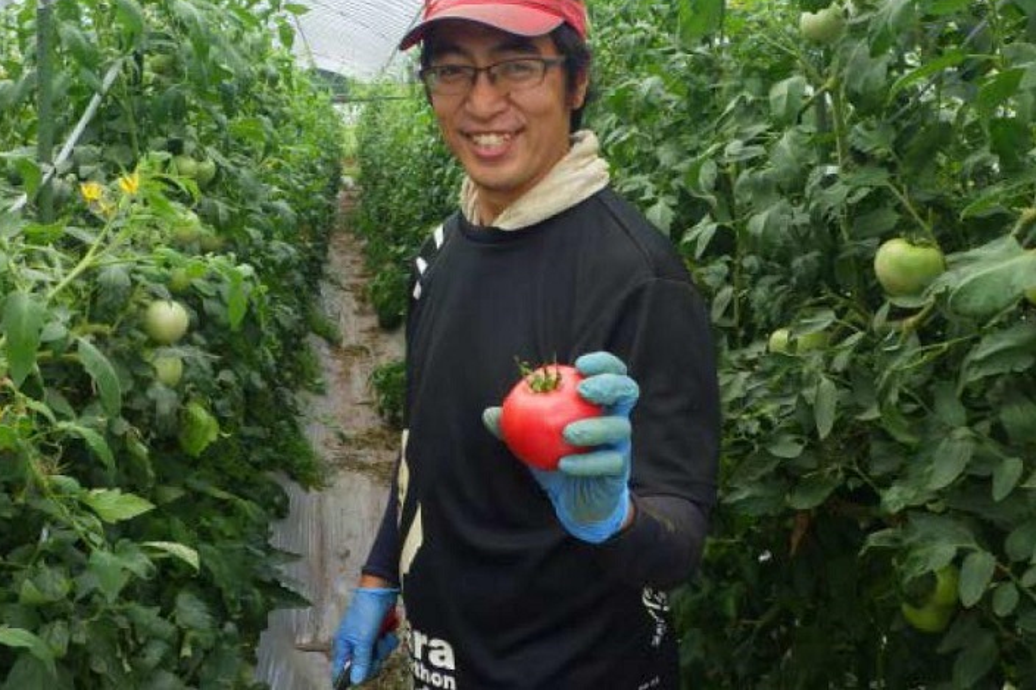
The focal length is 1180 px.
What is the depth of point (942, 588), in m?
1.58
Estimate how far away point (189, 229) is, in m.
2.06
